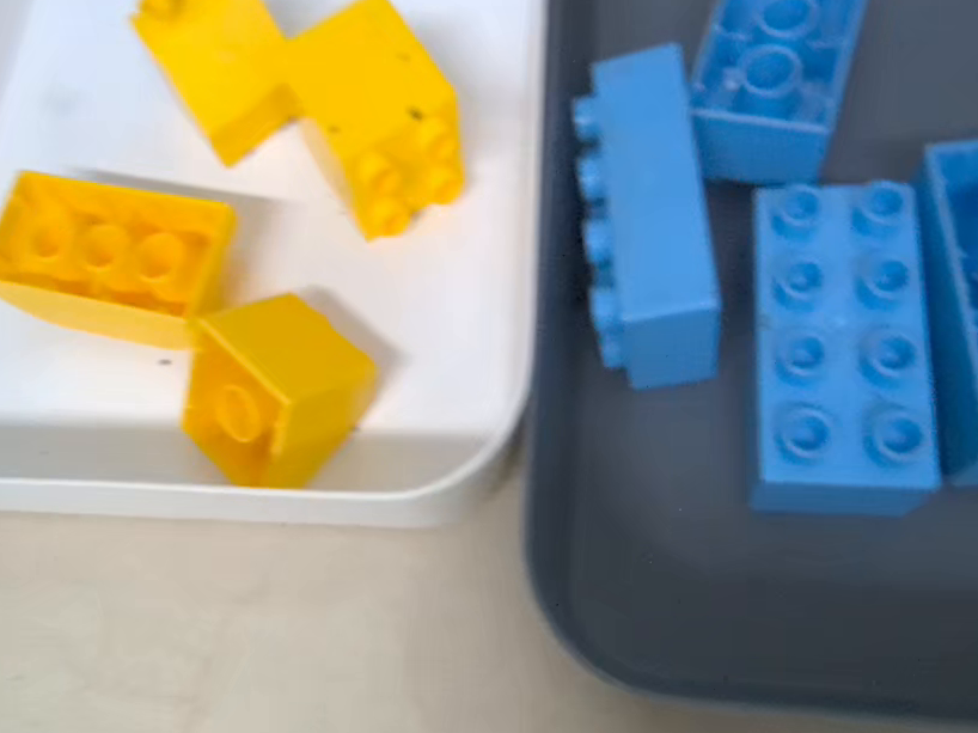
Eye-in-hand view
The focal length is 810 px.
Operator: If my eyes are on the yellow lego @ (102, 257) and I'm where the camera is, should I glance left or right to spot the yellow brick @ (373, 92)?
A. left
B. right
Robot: B
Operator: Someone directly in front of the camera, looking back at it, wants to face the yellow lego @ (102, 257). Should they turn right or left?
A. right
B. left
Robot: A
